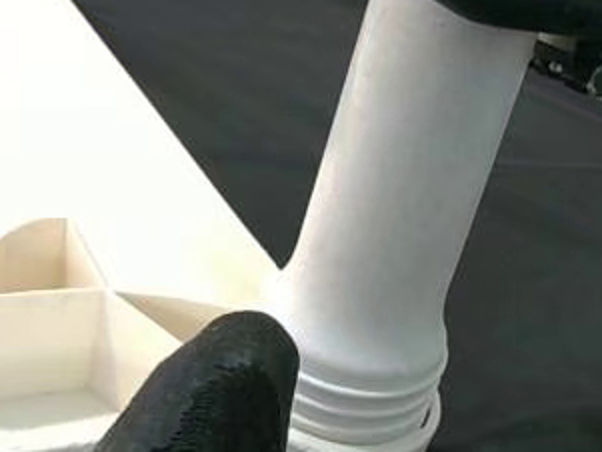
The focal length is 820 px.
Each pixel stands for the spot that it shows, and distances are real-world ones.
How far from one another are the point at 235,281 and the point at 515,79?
0.350 feet

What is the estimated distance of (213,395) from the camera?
0.258ft

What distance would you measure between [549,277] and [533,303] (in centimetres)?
3.7

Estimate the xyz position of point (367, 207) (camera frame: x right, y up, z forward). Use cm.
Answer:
(1.5, 0.4, 18.3)

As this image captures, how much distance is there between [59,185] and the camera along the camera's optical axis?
29.9 cm

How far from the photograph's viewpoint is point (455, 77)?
6.55 inches

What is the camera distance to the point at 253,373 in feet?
0.281

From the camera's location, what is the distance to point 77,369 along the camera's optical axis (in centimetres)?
20.7

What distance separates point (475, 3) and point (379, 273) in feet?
0.243

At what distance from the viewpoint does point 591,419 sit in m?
0.298

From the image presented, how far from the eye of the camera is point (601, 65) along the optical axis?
18.3 cm

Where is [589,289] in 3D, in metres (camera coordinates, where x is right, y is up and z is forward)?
(0.147, -0.032, 0.395)

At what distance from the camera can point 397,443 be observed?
21.0 centimetres

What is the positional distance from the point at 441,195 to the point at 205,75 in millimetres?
353

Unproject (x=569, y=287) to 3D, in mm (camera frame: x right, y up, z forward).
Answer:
(134, -30, 390)

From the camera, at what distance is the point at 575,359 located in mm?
331

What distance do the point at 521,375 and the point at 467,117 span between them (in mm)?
171
